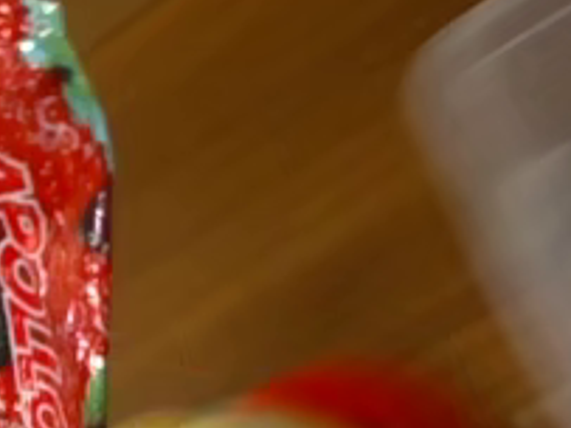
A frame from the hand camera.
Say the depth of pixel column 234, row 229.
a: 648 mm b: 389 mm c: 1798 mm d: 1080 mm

b

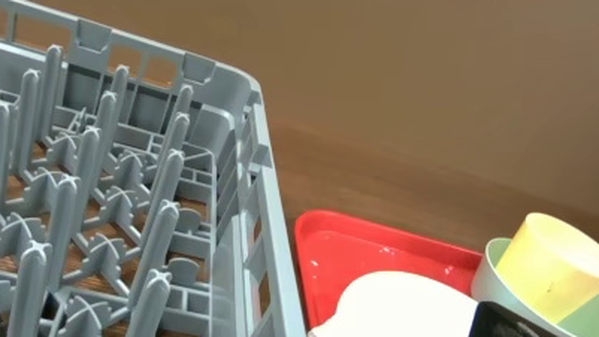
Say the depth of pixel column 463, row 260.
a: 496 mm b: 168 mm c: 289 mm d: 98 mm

a

